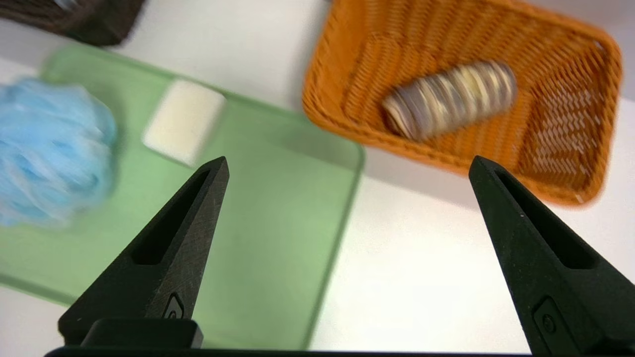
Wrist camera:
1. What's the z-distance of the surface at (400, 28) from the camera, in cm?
38.5 centimeters
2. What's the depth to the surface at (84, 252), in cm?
33.7 centimeters
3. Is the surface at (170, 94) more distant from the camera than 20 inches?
no
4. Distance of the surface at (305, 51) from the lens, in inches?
16.1 inches
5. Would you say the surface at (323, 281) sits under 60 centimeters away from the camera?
yes
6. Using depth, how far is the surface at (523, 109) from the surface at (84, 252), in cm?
53.0 centimeters
